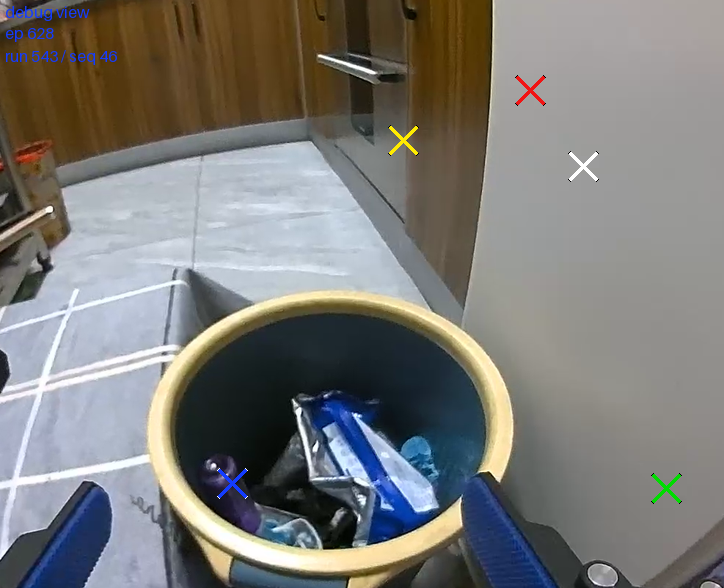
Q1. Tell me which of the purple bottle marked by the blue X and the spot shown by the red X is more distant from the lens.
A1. the purple bottle marked by the blue X

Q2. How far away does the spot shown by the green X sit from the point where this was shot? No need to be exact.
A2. about 18 centimeters

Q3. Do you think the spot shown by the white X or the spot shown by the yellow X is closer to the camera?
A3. the spot shown by the white X

